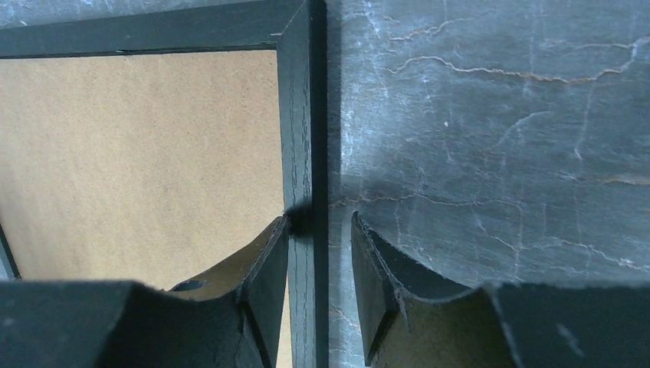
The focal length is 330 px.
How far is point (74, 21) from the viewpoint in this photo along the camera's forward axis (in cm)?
18.4

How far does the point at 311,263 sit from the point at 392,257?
0.071 metres

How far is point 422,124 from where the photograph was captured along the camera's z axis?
0.128 metres

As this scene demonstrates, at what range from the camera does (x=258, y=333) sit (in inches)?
3.03

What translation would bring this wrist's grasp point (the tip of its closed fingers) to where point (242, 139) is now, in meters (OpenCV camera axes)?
(-0.036, -0.038, 0.004)

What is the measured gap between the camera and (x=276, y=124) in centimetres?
14.4

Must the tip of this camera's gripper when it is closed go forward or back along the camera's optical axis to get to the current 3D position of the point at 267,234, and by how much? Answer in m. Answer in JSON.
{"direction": "back", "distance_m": 0.035}

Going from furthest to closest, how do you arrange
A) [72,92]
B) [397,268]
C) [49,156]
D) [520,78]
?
[49,156] > [72,92] > [520,78] > [397,268]

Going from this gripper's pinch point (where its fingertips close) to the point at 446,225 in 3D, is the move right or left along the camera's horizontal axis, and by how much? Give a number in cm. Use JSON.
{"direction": "right", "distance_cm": 5.2}

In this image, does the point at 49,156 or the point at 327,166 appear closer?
the point at 327,166

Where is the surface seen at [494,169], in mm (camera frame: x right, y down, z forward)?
(63, -6, 122)

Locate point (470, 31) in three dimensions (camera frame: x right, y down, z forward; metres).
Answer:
(0.050, -0.052, 0.112)

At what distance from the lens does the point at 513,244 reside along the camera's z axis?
127 mm

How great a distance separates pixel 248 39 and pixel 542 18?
0.103 metres

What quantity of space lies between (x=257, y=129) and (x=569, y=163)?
0.395 ft

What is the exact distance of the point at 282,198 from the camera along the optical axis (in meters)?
0.155

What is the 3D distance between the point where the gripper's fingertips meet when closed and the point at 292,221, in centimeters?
1.4

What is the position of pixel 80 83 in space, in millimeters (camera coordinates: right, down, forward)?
(-142, -59, 192)

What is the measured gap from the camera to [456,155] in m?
0.126

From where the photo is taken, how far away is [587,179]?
11.0 cm

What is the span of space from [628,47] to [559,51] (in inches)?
0.65

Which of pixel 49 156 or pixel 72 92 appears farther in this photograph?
pixel 49 156

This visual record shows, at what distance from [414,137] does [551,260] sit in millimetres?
69

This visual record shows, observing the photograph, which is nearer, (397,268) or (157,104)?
(397,268)

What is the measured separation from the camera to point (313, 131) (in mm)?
137

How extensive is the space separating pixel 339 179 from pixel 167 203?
10.6 cm

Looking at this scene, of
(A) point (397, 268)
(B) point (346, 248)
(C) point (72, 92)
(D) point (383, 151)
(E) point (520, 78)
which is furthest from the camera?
(C) point (72, 92)
